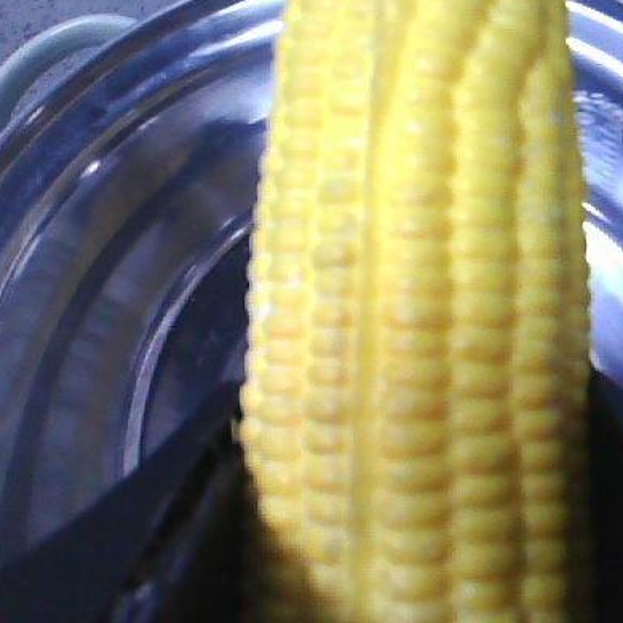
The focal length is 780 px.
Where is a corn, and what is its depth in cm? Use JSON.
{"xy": [412, 398], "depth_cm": 7.8}
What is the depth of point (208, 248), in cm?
26.2
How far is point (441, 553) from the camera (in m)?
0.076
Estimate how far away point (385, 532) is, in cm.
7.6
